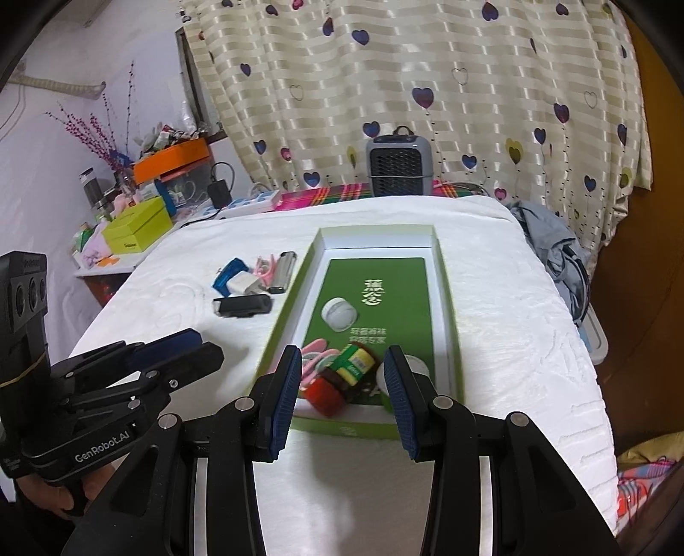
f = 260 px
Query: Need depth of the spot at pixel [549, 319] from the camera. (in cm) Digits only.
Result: 20.1
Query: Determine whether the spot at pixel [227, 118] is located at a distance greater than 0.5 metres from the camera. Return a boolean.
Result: true
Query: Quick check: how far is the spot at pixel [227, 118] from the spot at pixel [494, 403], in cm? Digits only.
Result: 92.9
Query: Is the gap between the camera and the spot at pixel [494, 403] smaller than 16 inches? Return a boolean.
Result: true
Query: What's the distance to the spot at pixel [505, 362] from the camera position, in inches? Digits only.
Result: 7.2
